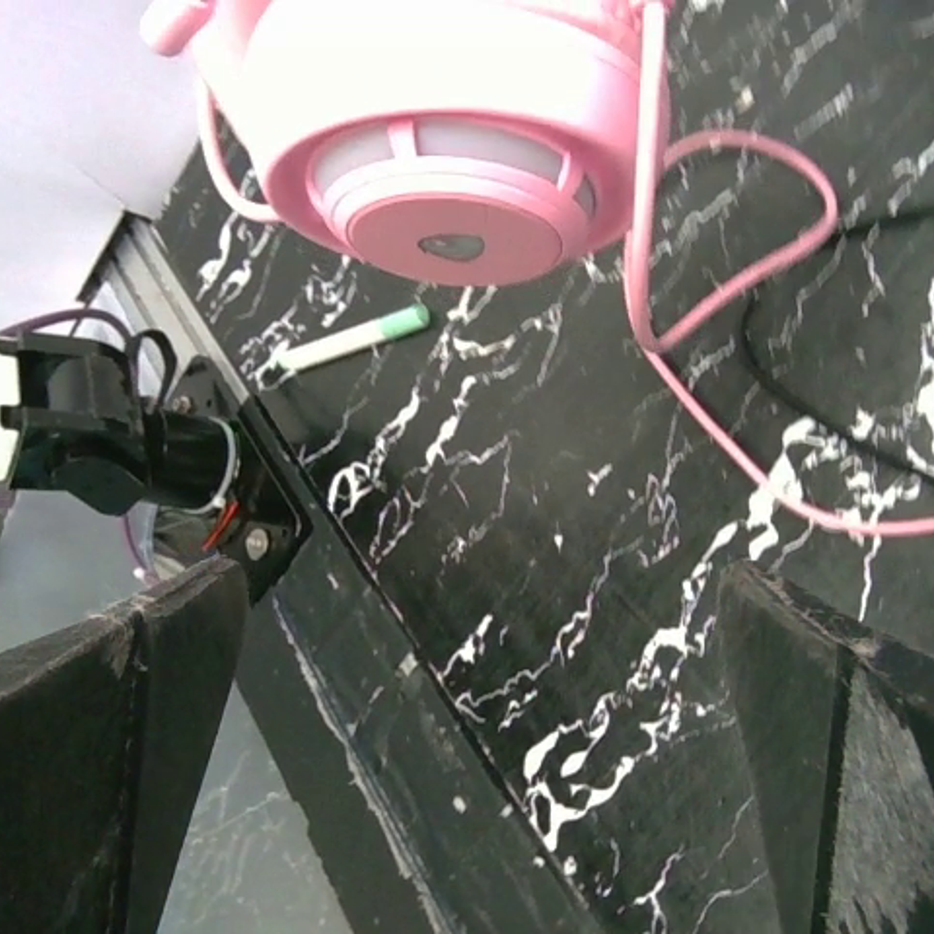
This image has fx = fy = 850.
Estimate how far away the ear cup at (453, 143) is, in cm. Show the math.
Physical size: about 8.7 cm
Opposite edges: (244, 143), (633, 143)
Size in the image = 633 - 244 = 389 px
Distance = focal length * physical size / size in the image = 850 * 8.7 / 389 = 19.0 cm
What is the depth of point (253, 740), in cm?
50.3
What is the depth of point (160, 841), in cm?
11.5
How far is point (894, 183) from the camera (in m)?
0.333
